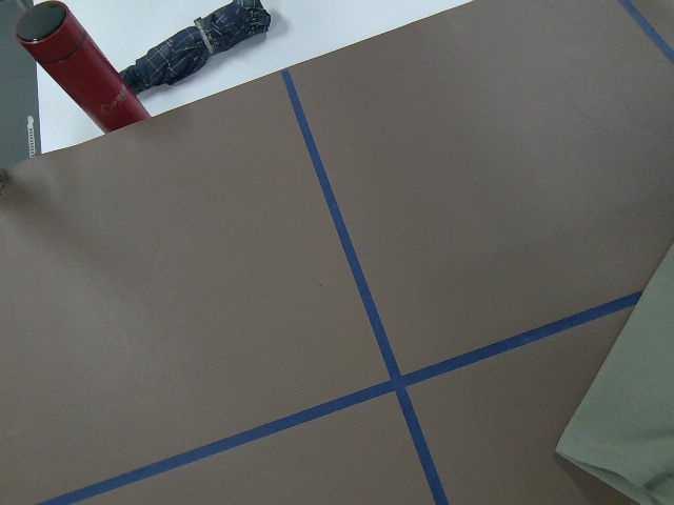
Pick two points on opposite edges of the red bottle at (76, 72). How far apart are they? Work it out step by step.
Real span ≈ 5.9 cm
Edge pixels: (60, 85), (101, 53)
Span in the image = √((101 - 60)² + (85 - 53)²) = 52 px
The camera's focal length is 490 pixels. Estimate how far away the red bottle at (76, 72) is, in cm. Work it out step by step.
Distance from the camera = focal length × real span / span in the image = 490 × 5.9 / 52 = 55.6 cm
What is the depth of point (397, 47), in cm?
59.0
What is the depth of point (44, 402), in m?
0.483
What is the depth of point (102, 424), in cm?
46.5
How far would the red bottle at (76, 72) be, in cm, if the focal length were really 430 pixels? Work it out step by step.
Distance from the camera = focal length × real span / span in the image = 430 × 5.9 / 52 = 48.8 cm
